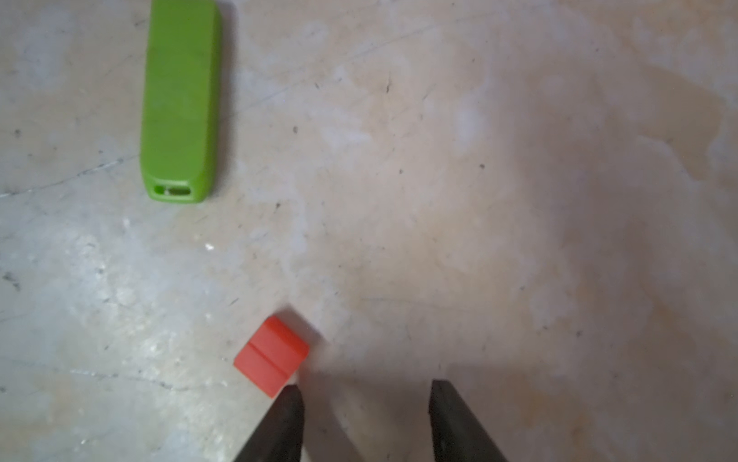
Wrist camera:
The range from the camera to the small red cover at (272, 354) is 0.092m.
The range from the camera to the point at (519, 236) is 0.106m.
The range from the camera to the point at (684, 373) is 0.110m.
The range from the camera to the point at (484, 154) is 0.106m.
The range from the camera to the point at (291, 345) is 0.092m.
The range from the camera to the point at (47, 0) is 0.095m.
